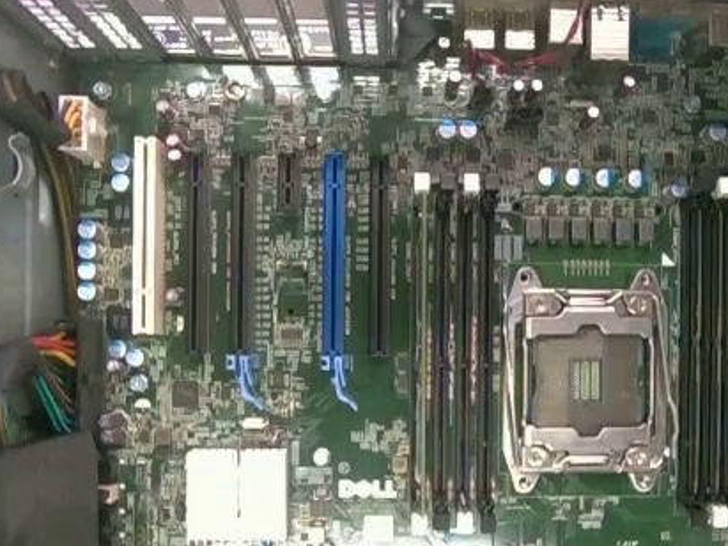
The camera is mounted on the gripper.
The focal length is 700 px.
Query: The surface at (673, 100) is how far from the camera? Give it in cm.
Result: The surface at (673, 100) sits about 33.1 cm away.
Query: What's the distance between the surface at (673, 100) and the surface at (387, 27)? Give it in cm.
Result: My estimate is 14.3 cm.
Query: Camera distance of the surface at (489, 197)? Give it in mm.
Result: 315 mm.
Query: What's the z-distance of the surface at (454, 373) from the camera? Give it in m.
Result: The depth is 0.320 m.
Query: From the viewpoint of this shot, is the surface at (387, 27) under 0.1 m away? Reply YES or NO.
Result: NO.
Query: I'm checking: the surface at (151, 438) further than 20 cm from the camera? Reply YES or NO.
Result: YES.
